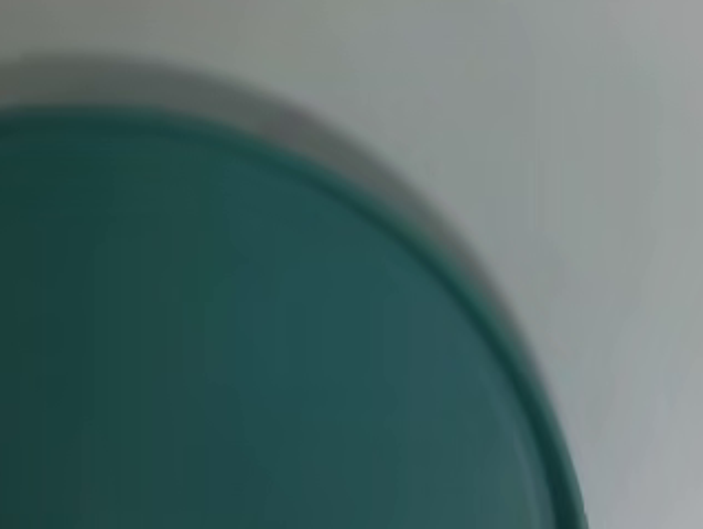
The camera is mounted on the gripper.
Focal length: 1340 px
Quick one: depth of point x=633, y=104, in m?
0.290m.

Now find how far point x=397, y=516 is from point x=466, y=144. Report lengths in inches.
3.4in.

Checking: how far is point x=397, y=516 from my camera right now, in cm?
31.0cm.

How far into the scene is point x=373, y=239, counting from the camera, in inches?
11.7in.

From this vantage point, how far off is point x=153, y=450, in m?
0.314m.

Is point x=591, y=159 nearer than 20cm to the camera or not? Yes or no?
No.

